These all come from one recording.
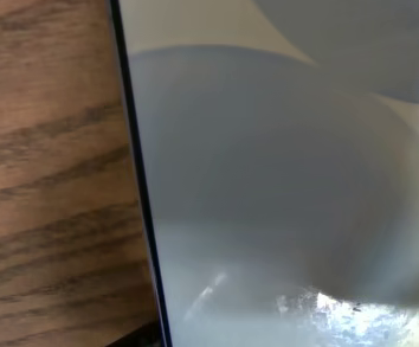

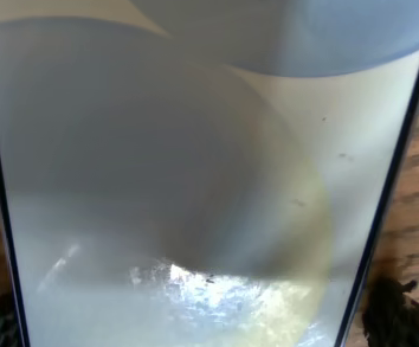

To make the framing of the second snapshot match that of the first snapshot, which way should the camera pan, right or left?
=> left
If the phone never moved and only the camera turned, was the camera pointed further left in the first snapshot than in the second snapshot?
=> yes
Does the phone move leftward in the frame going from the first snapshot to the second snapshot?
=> yes
